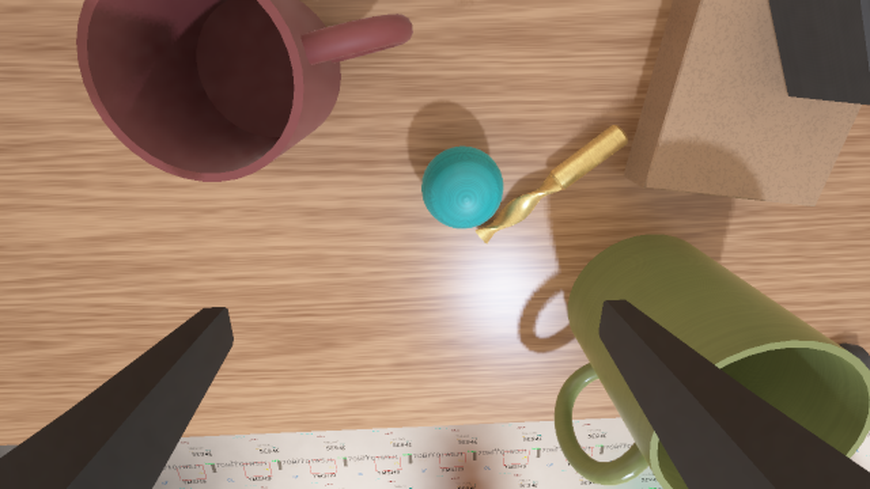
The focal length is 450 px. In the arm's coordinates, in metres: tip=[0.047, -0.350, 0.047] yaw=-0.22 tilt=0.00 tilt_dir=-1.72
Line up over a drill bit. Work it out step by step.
Drill bit: pixel (559, 179)
Going straight down, the gripper lands at: (417, 195)
Error right in the image ≈ 0.071 m
Error up in the image ≈ 0.012 m
Image right, in the arm's axes = (cos(yaw), sin(yaw)) = (cos(-0.22), sin(-0.22)) = (0.976, -0.218)
Image up, in the arm's axes = (-sin(yaw), cos(yaw)) = (0.218, 0.976)
Move = error right × image right + error up × image up = 0.071 × (0.976, -0.218) + 0.012 × (0.218, 0.976) = (0.072, -0.004) m
New position = tip + move = (0.047, -0.350) + (0.072, -0.004) = (0.119, -0.354) m
Distance to move = √(0.072² + (-0.004)²) = 0.072 m
Lined up already (within 0.02 m)? 0.072 ≥ 0.02, so no
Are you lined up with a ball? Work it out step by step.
Ball: pixel (462, 188)
Going straight down, the gripper lands at: (417, 195)
Error right in the image ≈ 0.020 m
Error up in the image ≈ 0.016 m
Image right, in the arm's axes = (cos(yaw), sin(yaw)) = (cos(-0.22), sin(-0.22)) = (0.976, -0.218)
Image up, in the arm's axes = (-sin(yaw), cos(yaw)) = (0.218, 0.976)
Move = error right × image right + error up × image up = 0.020 × (0.976, -0.218) + 0.016 × (0.218, 0.976) = (0.023, 0.011) m
New position = tip + move = (0.047, -0.350) + (0.023, 0.011) = (0.070, -0.339) m
Distance to move = √(0.023² + 0.011²) = 0.025 m
Lined up (within 0.02 m)? 0.025 ≥ 0.02, so no
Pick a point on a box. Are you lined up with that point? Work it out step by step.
Box: pixel (732, 112)
Going straight down, the gripper lands at: (417, 195)
Error right in the image ≈ 0.143 m
Error up in the image ≈ 0.046 m
Image right, in the arm's axes = (cos(yaw), sin(yaw)) = (cos(-0.22), sin(-0.22)) = (0.976, -0.218)
Image up, in the arm's axes = (-sin(yaw), cos(yaw)) = (0.218, 0.976)
Move = error right × image right + error up × image up = 0.143 × (0.976, -0.218) + 0.046 × (0.218, 0.976) = (0.150, 0.014) m
New position = tip + move = (0.047, -0.350) + (0.150, 0.014) = (0.197, -0.336) m
Distance to move = √(0.150² + 0.014²) = 0.151 m
Lined up (within 0.02 m)? 0.151 ≥ 0.02, so no
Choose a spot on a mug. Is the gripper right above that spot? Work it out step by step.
Mug: pixel (218, 76)
Going straight down, the gripper lands at: (417, 195)
Error right in the image ≈ -0.092 m
Error up in the image ≈ 0.060 m
Image right, in the arm's axes = (cos(yaw), sin(yaw)) = (cos(-0.22), sin(-0.22)) = (0.976, -0.218)
Image up, in the arm's axes = (-sin(yaw), cos(yaw)) = (0.218, 0.976)
Move = error right × image right + error up × image up = -0.092 × (0.976, -0.218) + 0.060 × (0.218, 0.976) = (-0.077, 0.079) m
New position = tip + move = (0.047, -0.350) + (-0.077, 0.079) = (-0.030, -0.271) m
Distance to move = √((-0.077)² + 0.079²) = 0.110 m
Lined up (within 0.02 m)? 0.110 ≥ 0.02, so no
